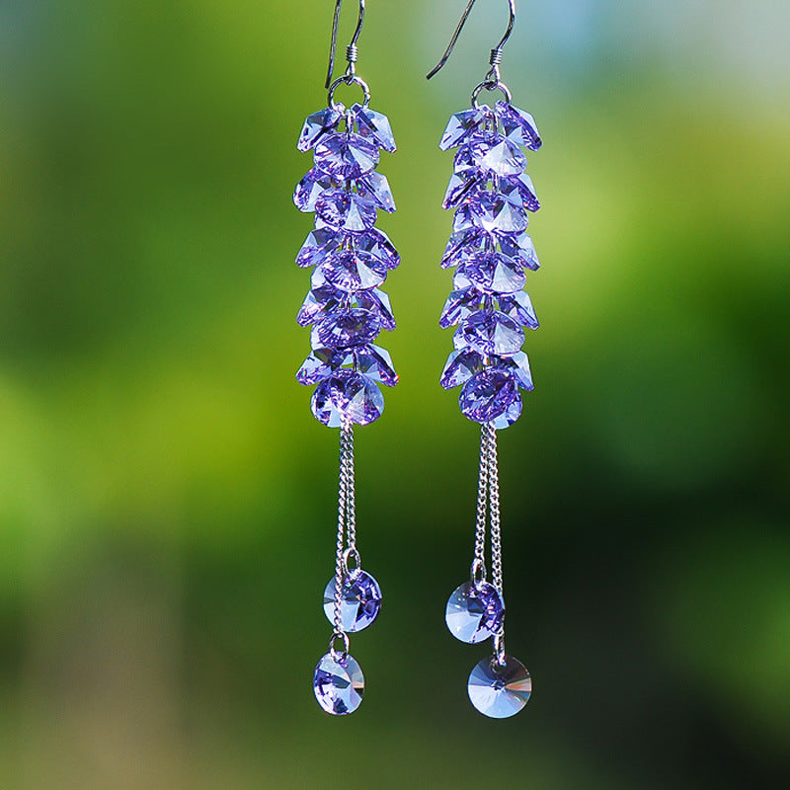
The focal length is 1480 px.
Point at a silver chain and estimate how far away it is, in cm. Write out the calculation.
Pixel: (494, 505)
Edges: (490, 424), (500, 593)
Size in the image = sqrt((500 - 490)^2 + (593 - 424)^2) = 169 px
True size: about 2.2 cm
Distance = focal length * true size / size in the image = 1480 * 2.2 / 169 = 19.3 cm
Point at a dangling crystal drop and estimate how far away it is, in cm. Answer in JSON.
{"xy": [500, 687], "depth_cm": 19.5}
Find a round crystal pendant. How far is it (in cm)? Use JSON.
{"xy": [339, 683], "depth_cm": 19.0}
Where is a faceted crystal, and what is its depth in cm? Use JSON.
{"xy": [352, 271], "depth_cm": 18.2}
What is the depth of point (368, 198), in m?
0.182
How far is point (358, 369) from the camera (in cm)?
18.5
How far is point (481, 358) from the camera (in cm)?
18.8
